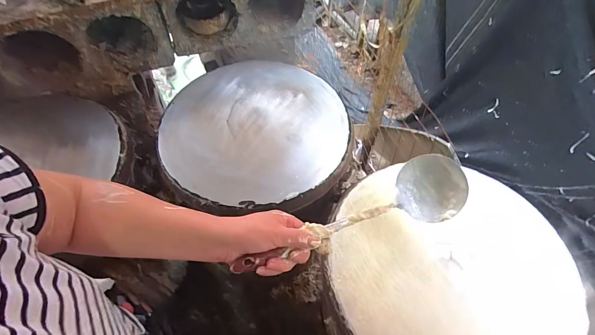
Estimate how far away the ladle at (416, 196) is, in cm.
44.1
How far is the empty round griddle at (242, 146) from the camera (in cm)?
66.3
